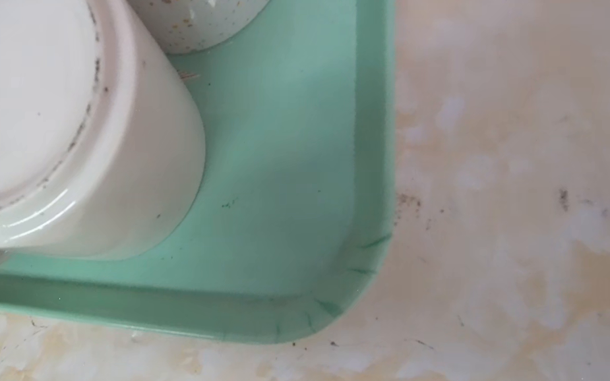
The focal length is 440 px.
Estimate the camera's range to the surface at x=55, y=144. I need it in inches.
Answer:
Estimated at 4.0 inches.
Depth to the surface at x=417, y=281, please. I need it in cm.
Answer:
It's 17.5 centimeters away.
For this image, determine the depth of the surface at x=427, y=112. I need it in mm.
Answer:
186 millimeters, roughly.
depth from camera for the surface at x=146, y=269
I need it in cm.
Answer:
Roughly 17.5 centimeters.
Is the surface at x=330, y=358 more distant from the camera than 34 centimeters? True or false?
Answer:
False.
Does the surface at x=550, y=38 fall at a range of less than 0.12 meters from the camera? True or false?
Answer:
False.
